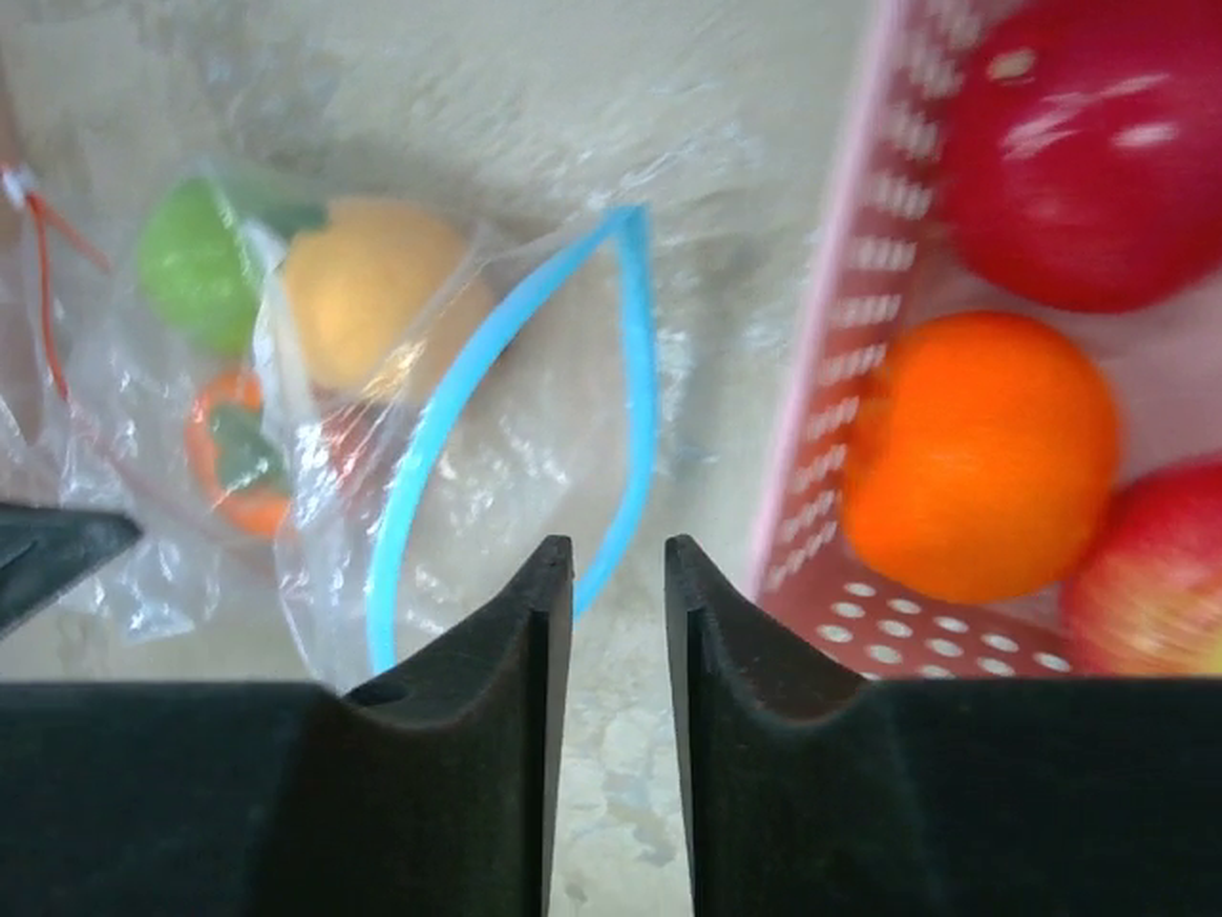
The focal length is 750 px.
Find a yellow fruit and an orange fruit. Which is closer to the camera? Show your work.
Yellow fruit: at (379, 335), depth: about 26.3 cm
Orange fruit: at (982, 459), depth: about 17.3 cm
Comparison: 17.3 < 26.3
Answer: orange fruit
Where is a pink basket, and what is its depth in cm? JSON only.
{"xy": [884, 276], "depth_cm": 20.3}
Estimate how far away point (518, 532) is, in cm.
34.5
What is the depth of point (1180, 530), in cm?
16.6
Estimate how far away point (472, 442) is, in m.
0.34
